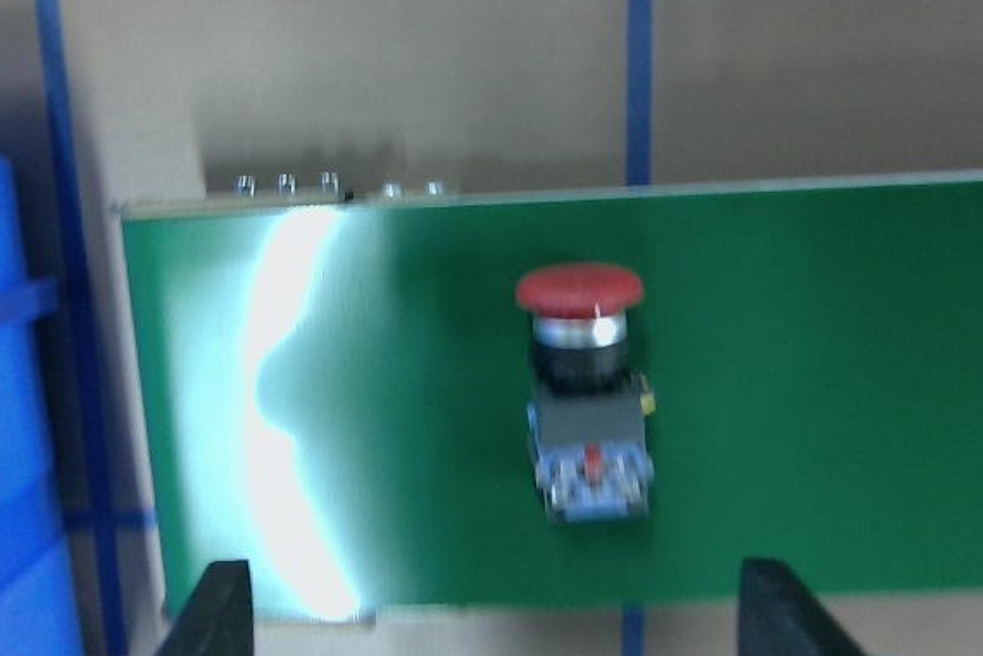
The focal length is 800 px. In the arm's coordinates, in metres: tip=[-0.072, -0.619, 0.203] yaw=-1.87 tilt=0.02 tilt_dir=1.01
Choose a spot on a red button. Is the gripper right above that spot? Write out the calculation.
Red button: pixel (587, 289)
Spot straight below the gripper: (484, 413)
Gap right in the picture ≈ 0.034 m
Gap up in the picture ≈ 0.045 m
Picture right, in the arm's axes = (cos(yaw), sin(yaw)) = (cos(-1.87), sin(-1.87)) = (-0.295, -0.956)
Picture up, in the arm's axes = (-sin(yaw), cos(yaw)) = (0.956, -0.295)
Move = gap right × picture right + gap up × picture up = 0.034 × (-0.295, -0.956) + 0.045 × (0.956, -0.295) = (0.033, -0.046) m
Target = tip + move = (-0.072, -0.619) + (0.033, -0.046) = (-0.039, -0.665) m
Length of the move = √(0.033² + (-0.046)²) = 0.057 m
Lined up (within 0.02 m)? 0.057 ≥ 0.02, so no
